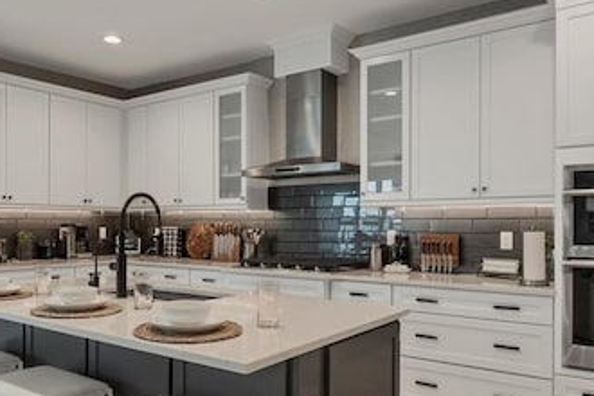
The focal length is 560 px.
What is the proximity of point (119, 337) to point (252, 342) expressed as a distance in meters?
0.43

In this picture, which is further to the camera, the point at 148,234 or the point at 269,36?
the point at 148,234

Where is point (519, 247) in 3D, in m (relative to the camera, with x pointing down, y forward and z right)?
(0.34, 3.95, 1.47)

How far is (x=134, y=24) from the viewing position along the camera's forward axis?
13.8ft

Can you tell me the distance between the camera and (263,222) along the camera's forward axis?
5.24m

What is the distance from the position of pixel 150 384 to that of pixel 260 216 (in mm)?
3215

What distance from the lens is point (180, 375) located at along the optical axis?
2.00m

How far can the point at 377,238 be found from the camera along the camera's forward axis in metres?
4.54

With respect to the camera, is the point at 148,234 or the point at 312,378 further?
the point at 148,234

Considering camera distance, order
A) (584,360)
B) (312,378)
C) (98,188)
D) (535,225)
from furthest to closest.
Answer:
(98,188)
(535,225)
(584,360)
(312,378)

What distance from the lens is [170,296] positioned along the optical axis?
10.1 feet

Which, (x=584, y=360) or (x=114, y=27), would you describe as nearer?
(x=584, y=360)

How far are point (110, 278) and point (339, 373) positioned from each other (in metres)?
1.47

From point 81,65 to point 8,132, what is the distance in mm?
998

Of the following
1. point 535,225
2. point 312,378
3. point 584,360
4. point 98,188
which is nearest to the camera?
point 312,378

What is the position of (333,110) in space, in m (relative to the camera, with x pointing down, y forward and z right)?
(-0.71, 4.71, 0.28)

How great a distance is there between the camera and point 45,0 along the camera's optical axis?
371 centimetres

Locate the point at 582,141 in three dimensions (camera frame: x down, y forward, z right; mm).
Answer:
(-291, 3192, 1493)

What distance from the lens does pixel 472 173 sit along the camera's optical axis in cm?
385

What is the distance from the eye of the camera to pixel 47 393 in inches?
75.4

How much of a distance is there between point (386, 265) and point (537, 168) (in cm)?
126

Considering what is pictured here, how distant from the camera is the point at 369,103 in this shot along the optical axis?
14.0 ft

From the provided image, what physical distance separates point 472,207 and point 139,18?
2766 millimetres
